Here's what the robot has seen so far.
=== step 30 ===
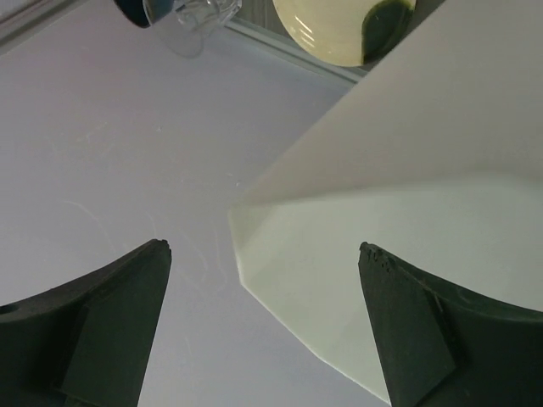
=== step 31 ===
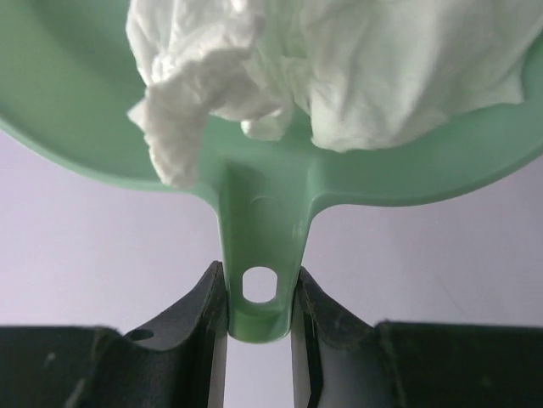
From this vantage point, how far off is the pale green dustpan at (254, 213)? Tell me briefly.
The camera is 10.6 centimetres from the pale green dustpan at (254, 213).
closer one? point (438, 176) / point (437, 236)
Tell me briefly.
That's point (438, 176).
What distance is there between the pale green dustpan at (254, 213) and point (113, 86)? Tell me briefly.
Close to 5.7 centimetres.
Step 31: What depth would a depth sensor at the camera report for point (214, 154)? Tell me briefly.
9.4 centimetres, roughly.
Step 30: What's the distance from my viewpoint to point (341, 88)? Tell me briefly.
It's 46.0 centimetres away.
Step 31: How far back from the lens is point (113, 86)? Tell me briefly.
It's about 9.8 centimetres away.
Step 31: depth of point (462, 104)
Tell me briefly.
9.2 centimetres or so.
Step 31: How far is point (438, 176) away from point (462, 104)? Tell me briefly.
Approximately 2.5 centimetres.
